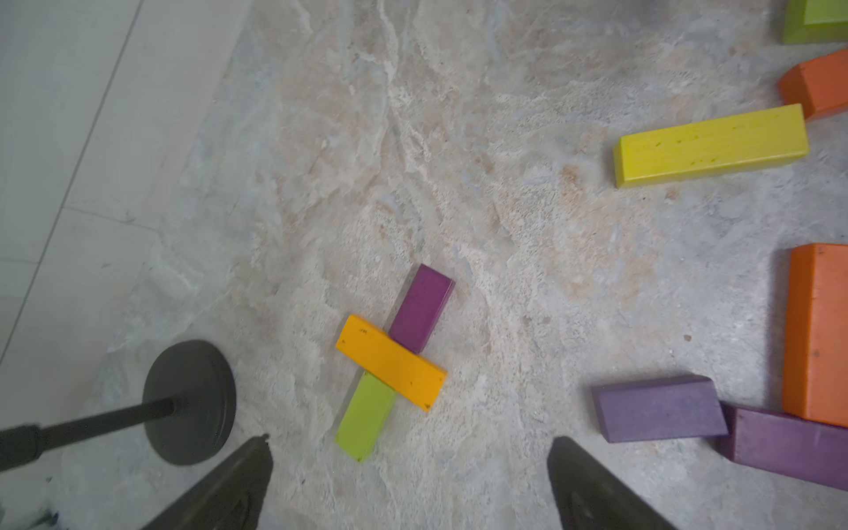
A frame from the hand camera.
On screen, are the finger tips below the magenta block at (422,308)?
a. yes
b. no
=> a.
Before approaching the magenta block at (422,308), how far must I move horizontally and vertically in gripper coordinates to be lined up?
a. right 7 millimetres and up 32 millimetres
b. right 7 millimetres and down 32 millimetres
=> b.
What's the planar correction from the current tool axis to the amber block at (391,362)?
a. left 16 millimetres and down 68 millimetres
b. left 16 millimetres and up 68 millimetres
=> a.
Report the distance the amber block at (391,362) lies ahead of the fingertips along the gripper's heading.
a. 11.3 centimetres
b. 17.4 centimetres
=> a.
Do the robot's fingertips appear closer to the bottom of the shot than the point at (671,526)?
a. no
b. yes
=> a.
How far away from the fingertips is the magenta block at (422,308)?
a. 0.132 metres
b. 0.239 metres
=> a.
